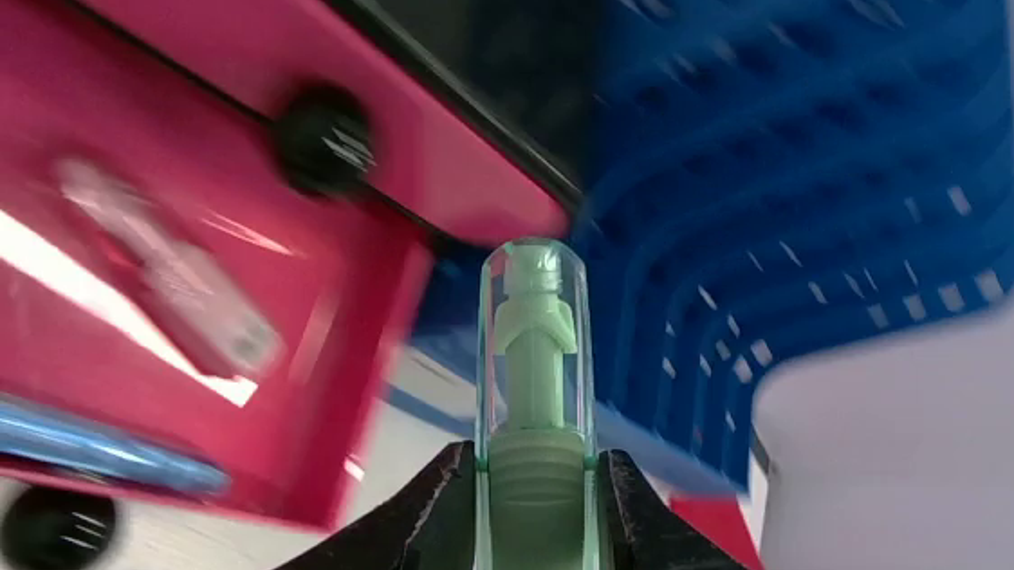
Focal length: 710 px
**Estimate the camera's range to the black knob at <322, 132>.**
~17.4 cm.

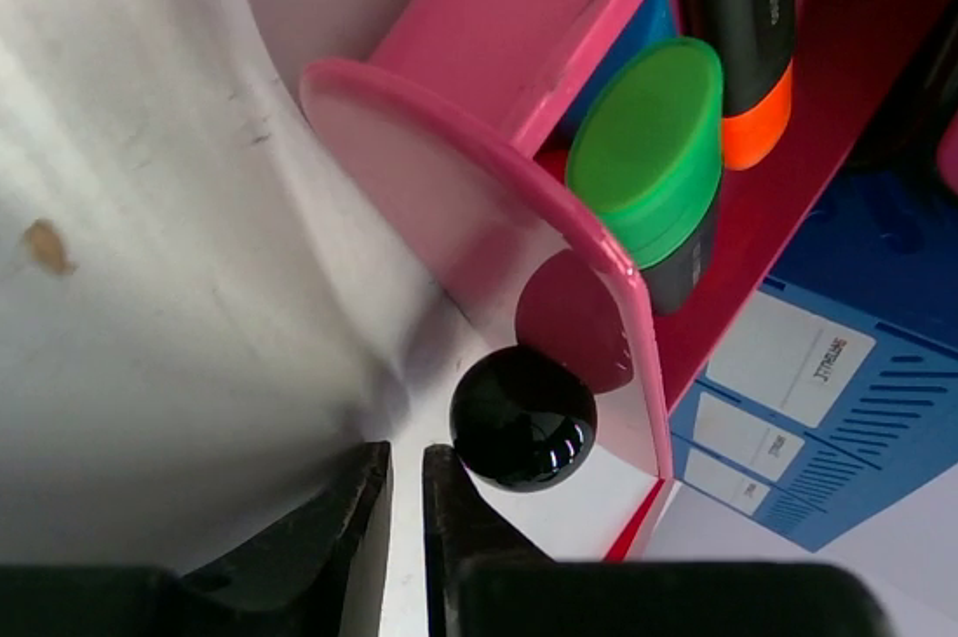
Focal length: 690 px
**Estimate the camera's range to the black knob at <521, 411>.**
~13.2 cm.

